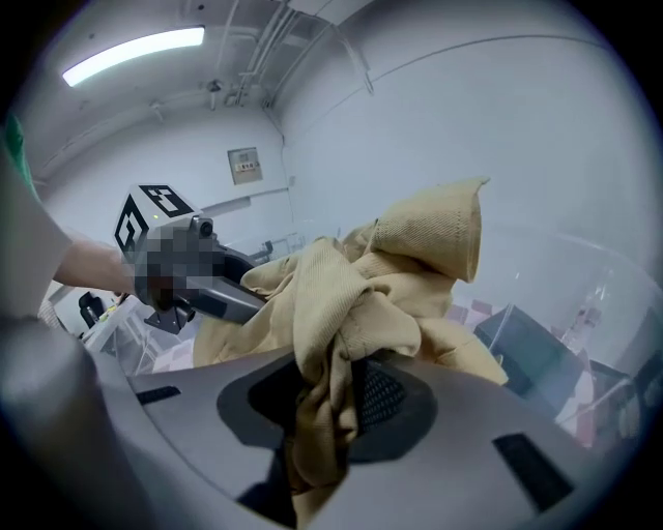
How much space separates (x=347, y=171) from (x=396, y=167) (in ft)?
1.84

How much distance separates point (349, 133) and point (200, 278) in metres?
1.78

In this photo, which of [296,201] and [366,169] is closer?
[366,169]

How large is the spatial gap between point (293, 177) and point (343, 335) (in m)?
2.67

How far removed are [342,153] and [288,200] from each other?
1372 mm

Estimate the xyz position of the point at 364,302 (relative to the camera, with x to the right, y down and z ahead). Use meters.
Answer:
(0.019, 0.020, 0.087)

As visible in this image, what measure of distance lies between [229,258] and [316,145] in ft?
6.86

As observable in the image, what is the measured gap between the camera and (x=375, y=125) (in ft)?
3.41

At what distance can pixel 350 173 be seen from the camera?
4.829 feet

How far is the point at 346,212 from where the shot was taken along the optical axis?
5.761 ft

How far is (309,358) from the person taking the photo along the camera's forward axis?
0.08 m

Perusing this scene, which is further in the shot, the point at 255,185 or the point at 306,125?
the point at 255,185

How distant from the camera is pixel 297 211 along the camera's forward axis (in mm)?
2504

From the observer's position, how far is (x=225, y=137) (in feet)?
5.34

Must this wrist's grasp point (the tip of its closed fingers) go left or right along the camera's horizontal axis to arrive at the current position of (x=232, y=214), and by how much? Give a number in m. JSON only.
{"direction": "left", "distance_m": 1.512}

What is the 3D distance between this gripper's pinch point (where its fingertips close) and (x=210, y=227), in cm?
17.4

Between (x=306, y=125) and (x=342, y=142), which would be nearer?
(x=342, y=142)

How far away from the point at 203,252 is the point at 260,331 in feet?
0.36

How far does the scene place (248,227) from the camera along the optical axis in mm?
2286

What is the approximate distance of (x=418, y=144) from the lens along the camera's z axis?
0.89 metres

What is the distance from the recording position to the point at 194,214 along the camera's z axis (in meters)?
0.14

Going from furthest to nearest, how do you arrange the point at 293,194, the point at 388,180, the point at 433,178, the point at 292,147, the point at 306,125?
the point at 293,194 → the point at 292,147 → the point at 306,125 → the point at 388,180 → the point at 433,178

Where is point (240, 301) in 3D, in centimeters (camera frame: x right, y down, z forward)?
(-7.7, 2.8, 12.1)

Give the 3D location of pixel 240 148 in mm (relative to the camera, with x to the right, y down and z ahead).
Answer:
(-1362, -1803, 1818)

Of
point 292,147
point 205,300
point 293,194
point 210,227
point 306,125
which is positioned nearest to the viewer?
point 205,300

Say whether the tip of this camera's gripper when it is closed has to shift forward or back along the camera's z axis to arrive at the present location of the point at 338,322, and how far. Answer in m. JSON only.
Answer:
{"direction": "back", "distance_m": 0.028}

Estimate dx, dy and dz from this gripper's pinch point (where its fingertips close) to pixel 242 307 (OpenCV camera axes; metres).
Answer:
(-0.068, -0.019, 0.014)
